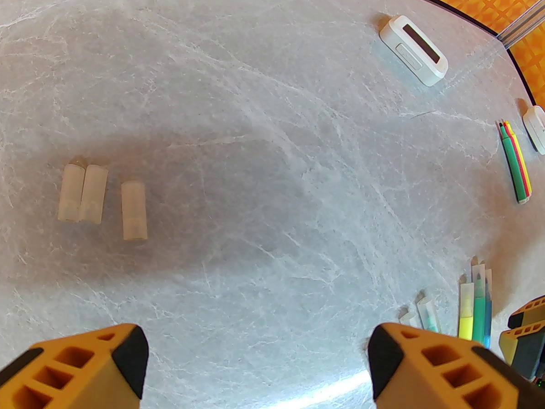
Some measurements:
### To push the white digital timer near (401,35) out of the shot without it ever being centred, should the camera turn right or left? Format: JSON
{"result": "left"}

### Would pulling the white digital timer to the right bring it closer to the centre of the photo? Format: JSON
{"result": "no"}

